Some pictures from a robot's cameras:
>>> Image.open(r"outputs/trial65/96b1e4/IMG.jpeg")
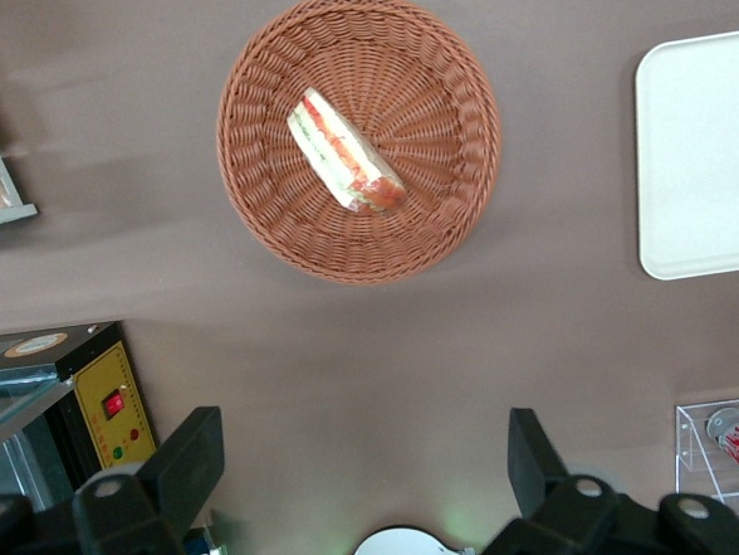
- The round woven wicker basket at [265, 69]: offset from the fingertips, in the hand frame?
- 13.0 centimeters to the left / 18.9 centimeters up / 37.6 centimeters forward
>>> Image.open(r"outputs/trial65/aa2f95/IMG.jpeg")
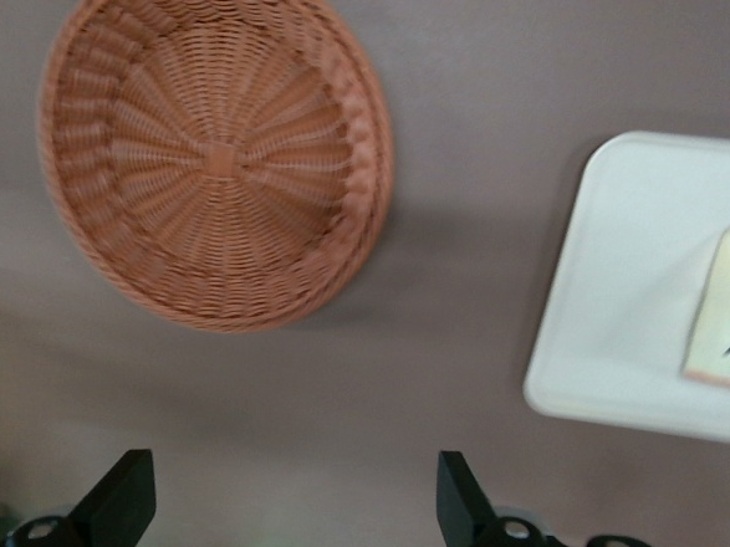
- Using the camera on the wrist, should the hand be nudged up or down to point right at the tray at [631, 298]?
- Up
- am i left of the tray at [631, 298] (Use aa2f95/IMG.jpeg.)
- Yep
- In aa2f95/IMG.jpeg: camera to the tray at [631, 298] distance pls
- ~43.5 centimeters
